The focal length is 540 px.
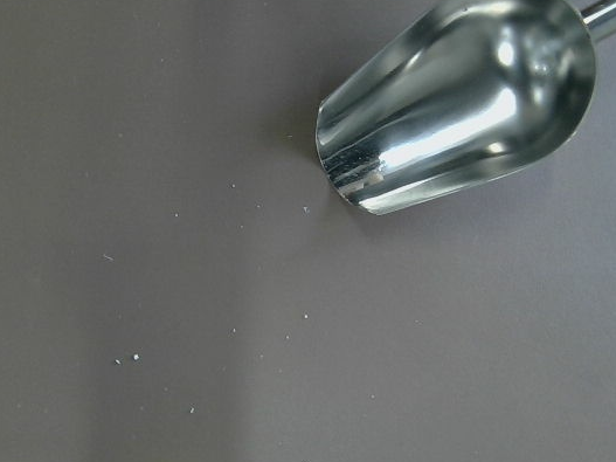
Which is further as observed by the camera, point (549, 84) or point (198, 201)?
point (198, 201)

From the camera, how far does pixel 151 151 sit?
32.0 centimetres

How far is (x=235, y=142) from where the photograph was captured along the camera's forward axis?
1.049 ft

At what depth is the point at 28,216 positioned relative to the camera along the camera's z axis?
31.9 centimetres

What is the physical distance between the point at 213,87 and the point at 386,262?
14.5 centimetres

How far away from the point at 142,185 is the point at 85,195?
3.3 centimetres

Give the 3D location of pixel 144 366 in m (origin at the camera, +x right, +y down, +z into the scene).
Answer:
(-0.097, 0.081, 0.320)

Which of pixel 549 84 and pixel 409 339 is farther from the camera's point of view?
pixel 409 339

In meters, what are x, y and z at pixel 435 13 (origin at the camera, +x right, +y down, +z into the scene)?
(0.066, -0.113, 0.283)

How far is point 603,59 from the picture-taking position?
0.32 metres

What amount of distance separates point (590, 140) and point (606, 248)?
0.07 m

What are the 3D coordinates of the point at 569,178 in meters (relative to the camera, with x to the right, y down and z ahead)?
(0.156, -0.031, 0.321)

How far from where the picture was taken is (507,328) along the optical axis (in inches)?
12.65

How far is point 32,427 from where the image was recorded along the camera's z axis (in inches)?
12.58

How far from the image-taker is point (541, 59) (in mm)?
287

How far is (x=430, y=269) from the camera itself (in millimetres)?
321

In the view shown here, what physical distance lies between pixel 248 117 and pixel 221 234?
71mm

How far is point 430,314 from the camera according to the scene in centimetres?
32.1

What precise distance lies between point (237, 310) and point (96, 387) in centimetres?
9.6

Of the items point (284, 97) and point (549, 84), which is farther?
point (284, 97)

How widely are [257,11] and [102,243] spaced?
16.4 centimetres
